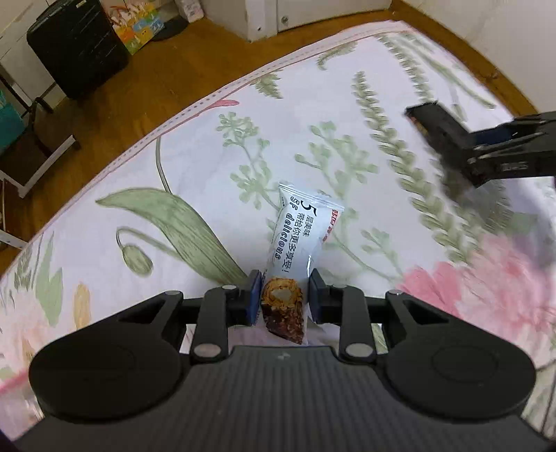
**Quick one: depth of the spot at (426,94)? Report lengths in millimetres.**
268 mm

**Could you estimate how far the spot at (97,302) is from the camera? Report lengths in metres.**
0.203 m

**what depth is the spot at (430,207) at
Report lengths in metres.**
0.221 m

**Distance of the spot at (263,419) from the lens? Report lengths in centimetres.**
3.9 cm

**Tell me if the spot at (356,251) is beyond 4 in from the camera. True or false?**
true

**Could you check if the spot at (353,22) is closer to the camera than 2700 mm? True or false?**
true

